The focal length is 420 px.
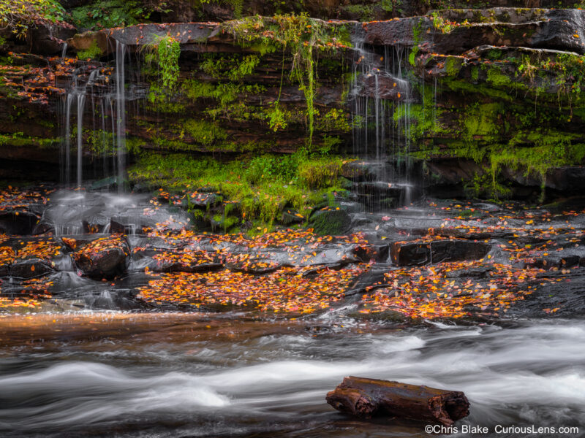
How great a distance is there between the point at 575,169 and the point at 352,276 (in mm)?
6900

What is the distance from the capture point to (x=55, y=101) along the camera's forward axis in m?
11.8

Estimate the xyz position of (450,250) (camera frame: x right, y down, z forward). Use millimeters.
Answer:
(3253, 639, 8562)

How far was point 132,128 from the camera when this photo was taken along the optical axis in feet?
41.3

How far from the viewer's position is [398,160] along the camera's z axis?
12.0 meters

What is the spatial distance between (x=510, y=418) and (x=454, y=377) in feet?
2.93

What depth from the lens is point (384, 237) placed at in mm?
9680

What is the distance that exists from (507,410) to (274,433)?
193 cm

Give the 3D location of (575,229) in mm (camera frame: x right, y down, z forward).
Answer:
(6047, 227, 8914)

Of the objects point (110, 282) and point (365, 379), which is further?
point (110, 282)

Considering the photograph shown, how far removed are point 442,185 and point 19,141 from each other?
12377 mm

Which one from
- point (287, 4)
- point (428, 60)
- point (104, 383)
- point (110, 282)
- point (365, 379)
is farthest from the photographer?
point (287, 4)

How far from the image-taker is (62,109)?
39.1 ft

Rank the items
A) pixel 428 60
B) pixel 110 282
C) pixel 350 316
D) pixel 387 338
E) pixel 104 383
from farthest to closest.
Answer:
pixel 428 60
pixel 110 282
pixel 350 316
pixel 387 338
pixel 104 383

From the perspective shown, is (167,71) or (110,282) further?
(167,71)

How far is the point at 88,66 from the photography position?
11.8 meters

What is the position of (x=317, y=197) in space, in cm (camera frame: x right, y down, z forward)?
(67, -57, 1110)

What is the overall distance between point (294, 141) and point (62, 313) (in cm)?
797

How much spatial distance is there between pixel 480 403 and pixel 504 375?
83 centimetres

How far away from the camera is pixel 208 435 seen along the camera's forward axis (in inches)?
118

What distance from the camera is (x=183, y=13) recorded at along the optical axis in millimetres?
14008

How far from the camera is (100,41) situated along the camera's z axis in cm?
1157

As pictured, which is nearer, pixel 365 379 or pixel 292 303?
pixel 365 379
